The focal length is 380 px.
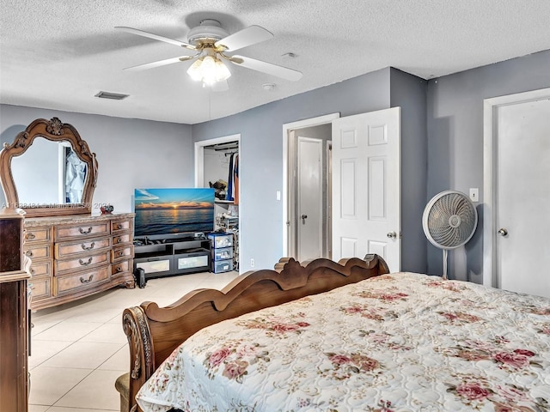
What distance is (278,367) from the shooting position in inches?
43.9

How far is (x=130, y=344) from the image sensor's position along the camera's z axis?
1.43 meters

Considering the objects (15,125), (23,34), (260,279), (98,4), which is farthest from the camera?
(15,125)

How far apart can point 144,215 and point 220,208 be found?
58.1 inches

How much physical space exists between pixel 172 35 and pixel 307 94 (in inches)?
73.5

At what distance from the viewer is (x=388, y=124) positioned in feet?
10.5

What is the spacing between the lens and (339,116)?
3781 millimetres

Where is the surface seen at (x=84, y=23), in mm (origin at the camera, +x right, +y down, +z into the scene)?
(-1210, -1161, 2426)

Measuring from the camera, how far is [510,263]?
317cm

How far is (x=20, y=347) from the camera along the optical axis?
5.26 ft

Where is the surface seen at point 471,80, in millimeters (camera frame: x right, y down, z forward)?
(1734, -1112, 3369)

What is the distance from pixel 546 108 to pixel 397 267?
1683 mm

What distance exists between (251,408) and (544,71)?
3.27m

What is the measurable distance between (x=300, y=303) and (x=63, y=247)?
3.08 metres

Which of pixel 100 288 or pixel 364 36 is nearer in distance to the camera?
pixel 364 36

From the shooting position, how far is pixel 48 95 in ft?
14.0

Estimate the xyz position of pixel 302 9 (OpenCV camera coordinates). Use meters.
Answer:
(0.16, -1.16, 2.26)

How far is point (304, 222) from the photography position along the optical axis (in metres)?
5.10

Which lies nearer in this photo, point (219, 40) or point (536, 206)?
point (219, 40)

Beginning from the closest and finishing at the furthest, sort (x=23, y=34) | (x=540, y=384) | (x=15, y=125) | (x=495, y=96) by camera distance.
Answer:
(x=540, y=384)
(x=23, y=34)
(x=495, y=96)
(x=15, y=125)

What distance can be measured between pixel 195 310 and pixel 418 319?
35.9 inches

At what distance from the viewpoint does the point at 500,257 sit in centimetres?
322

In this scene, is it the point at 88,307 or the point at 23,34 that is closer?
the point at 23,34
